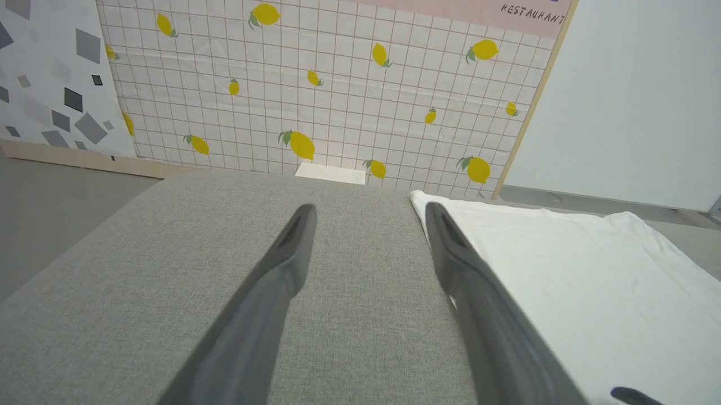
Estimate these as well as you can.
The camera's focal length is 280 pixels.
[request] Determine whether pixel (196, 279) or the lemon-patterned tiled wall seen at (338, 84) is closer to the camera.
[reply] Pixel (196, 279)
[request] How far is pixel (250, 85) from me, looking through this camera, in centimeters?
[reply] Approx. 82.7 cm
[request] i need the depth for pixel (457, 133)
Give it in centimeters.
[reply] Approx. 87.7 cm
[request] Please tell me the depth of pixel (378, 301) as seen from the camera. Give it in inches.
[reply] Approx. 9.2 in
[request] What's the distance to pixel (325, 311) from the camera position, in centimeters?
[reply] Approx. 22.2 cm
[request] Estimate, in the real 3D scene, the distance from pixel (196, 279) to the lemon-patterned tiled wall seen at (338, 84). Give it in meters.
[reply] Approx. 0.705 m
